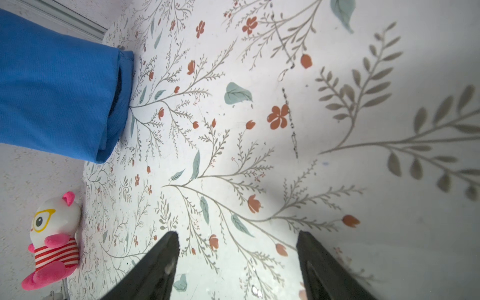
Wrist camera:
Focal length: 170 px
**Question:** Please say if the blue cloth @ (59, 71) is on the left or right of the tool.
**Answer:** left

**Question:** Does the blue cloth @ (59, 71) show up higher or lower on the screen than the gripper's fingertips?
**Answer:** higher

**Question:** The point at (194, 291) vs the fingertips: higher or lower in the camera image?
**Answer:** lower

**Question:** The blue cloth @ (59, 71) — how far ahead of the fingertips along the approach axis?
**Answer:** roughly 20.8 centimetres

